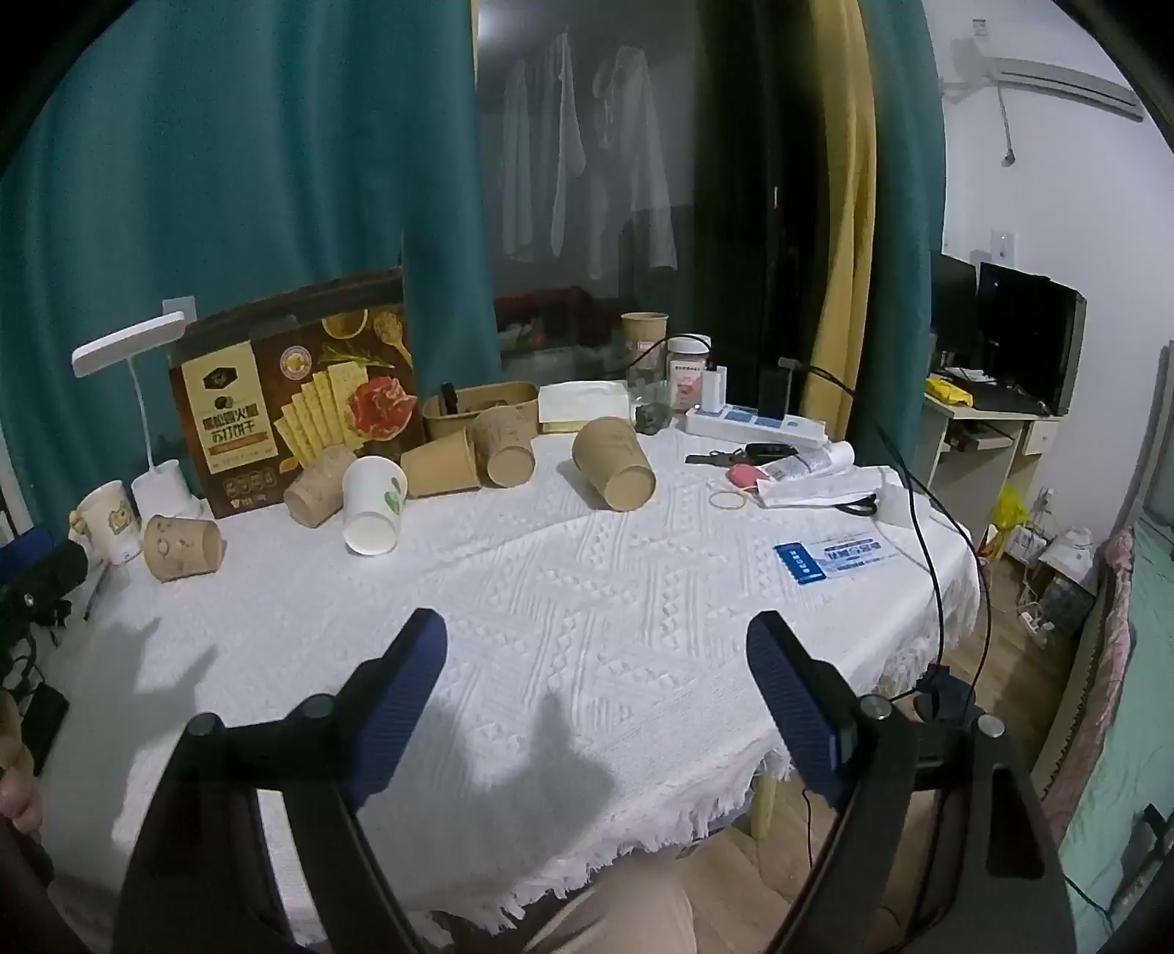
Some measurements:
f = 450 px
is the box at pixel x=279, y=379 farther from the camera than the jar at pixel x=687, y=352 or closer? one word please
closer

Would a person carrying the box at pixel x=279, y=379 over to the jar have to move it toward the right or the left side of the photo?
right

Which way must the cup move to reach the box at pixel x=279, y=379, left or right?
left

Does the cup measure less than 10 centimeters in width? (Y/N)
Y

